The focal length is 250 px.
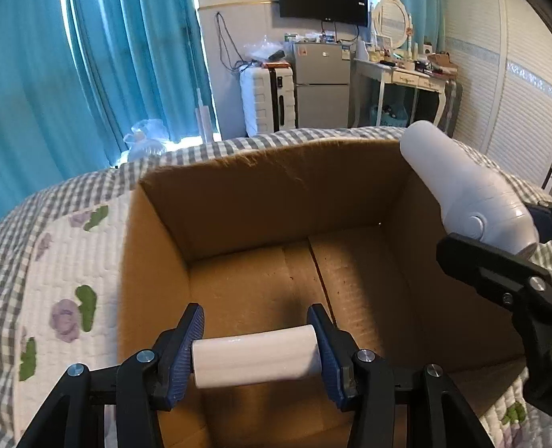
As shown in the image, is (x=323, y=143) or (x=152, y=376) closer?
(x=152, y=376)

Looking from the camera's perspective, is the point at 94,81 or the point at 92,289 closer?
the point at 92,289

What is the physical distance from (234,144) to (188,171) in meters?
0.232

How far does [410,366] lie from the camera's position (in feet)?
0.533

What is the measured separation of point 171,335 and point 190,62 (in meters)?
2.006

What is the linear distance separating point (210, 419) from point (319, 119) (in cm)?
175.7

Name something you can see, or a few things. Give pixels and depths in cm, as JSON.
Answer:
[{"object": "cardboard box", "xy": [247, 197], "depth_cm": 17.2}, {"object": "white tube", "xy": [257, 355], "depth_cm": 8.1}]

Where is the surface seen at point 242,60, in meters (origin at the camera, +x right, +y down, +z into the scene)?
(-0.219, -1.231, 1.525)

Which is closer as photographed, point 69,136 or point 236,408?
point 236,408

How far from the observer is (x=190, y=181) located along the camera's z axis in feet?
0.480

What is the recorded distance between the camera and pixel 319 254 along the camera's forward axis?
22.8 cm

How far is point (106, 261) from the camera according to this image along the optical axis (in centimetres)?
21.3

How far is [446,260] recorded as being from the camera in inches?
3.34

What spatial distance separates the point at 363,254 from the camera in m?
0.230

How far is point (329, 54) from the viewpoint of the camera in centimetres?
130.0

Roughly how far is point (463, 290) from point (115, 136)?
2.218 m

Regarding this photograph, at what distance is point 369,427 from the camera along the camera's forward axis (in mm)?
42

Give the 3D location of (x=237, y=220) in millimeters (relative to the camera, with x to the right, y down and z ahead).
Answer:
(-29, -3, 187)
